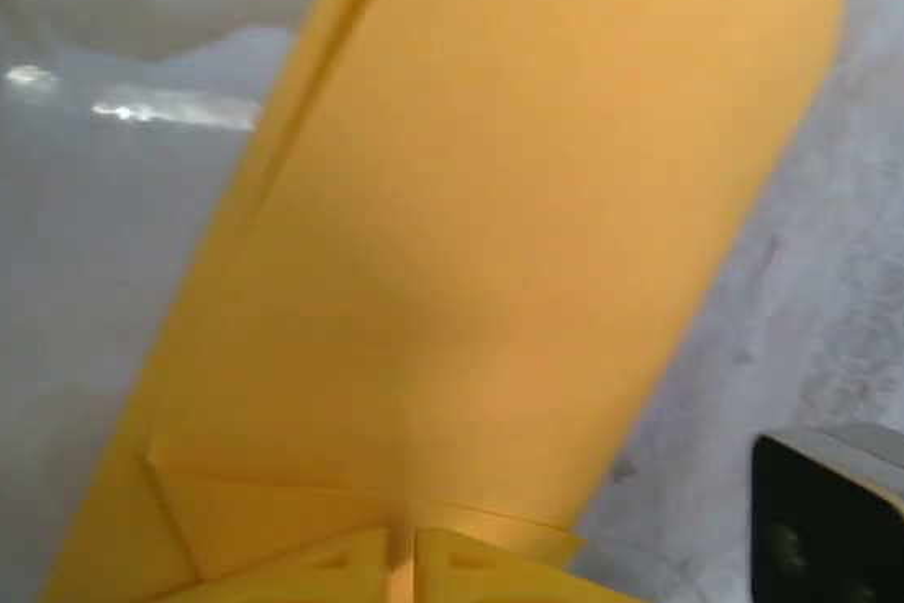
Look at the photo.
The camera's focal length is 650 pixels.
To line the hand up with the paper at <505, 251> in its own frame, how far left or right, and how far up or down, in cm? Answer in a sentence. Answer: The gripper should go 1.4 centimeters to the right and 4.2 centimeters up.
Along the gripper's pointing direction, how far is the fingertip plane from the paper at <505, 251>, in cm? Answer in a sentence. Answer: To be level with the paper at <505, 251>, the gripper must still advance 1.4 centimeters.
